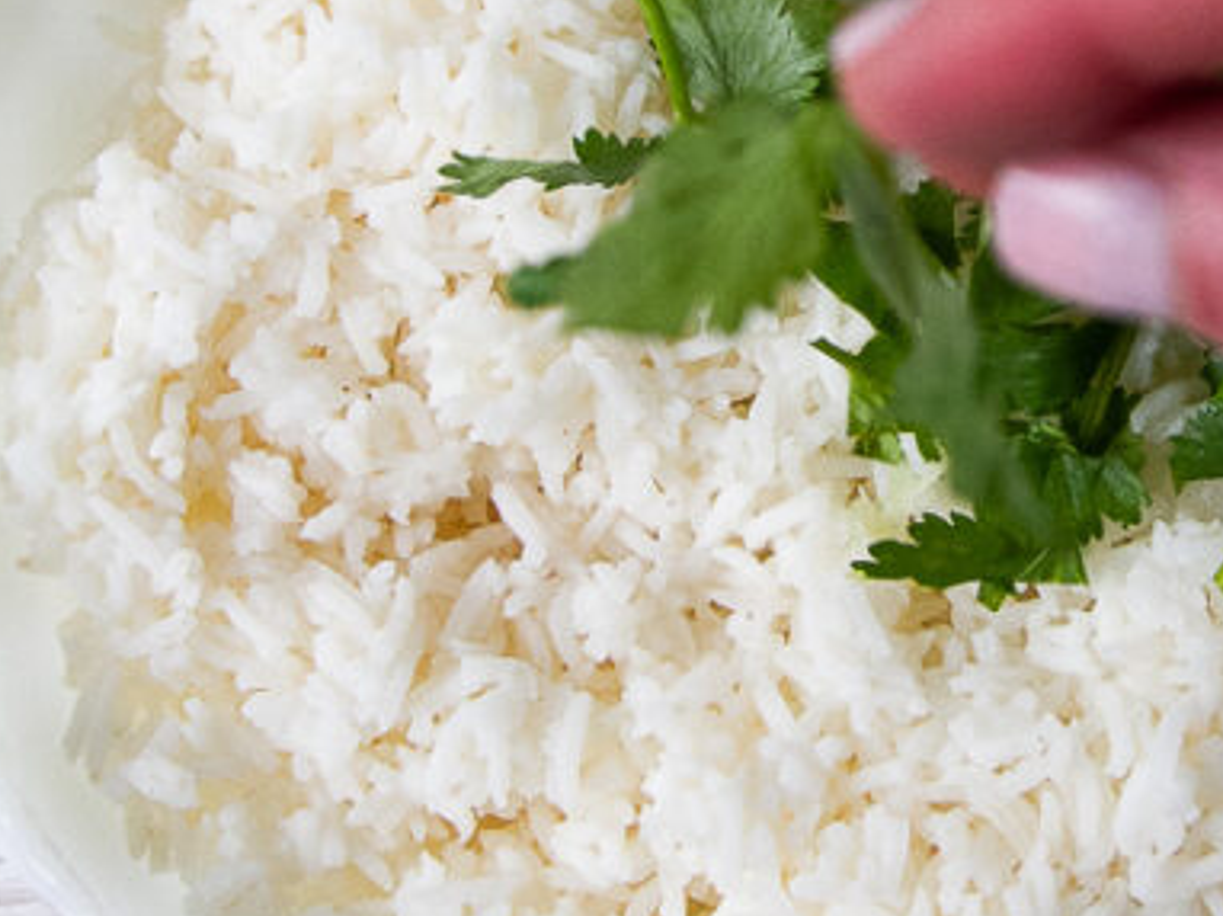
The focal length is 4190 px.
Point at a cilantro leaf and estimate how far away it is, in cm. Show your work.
Location: (702, 225)
Opposite edges: (568, 315), (837, 132)
Size in the image = sqrt((837 - 568)^2 + (315 - 132)^2) = 325 px
Actual size ≈ 2.6 cm
Distance from the camera = focal length * actual size / size in the image = 4190 * 2.6 / 325 = 33.5 cm
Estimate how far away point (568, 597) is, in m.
0.405
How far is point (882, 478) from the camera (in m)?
0.403
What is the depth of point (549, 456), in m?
0.403
